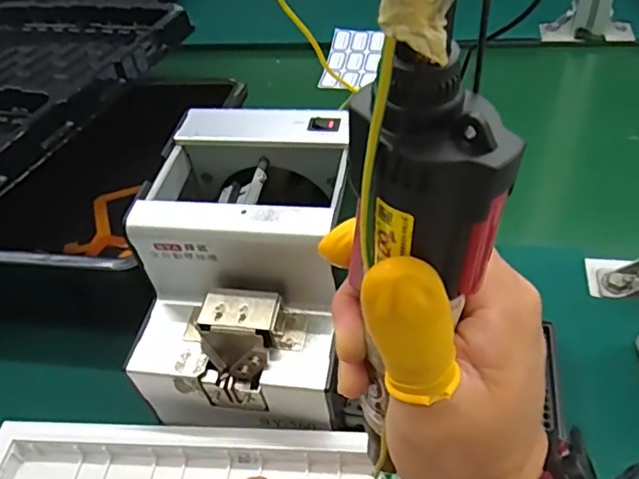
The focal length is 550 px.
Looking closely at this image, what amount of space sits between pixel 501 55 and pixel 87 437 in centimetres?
67.4

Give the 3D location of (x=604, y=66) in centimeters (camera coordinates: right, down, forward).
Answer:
(37.5, -22.7, 71.6)

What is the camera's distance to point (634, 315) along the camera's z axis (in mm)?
405

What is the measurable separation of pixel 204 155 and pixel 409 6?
300 mm

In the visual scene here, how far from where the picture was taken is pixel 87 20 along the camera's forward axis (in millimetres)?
728

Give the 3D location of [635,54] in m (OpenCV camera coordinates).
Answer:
(0.402, -0.235, 0.691)

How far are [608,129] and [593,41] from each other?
128 mm

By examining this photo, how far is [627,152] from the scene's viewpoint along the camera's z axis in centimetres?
76.5

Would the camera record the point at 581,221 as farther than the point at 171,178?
Yes

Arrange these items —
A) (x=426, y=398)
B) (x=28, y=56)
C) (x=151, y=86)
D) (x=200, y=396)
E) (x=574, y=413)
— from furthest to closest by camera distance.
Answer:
(x=28, y=56) → (x=151, y=86) → (x=574, y=413) → (x=200, y=396) → (x=426, y=398)

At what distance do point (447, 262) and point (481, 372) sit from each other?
0.154ft

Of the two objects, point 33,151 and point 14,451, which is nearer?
point 14,451

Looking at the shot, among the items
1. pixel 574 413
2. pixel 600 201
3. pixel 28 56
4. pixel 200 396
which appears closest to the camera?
pixel 200 396

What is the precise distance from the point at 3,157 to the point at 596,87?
0.702 metres

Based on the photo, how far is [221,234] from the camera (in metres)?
0.317

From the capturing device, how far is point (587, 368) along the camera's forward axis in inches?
15.41

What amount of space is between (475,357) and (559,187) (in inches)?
29.15

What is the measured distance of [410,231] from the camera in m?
0.144

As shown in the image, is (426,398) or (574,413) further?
(574,413)

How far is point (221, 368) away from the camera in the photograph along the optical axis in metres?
0.326

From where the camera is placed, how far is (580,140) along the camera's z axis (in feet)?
2.583

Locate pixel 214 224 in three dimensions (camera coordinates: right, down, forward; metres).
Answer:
(-0.060, -0.008, 0.318)

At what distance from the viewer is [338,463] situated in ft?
1.091
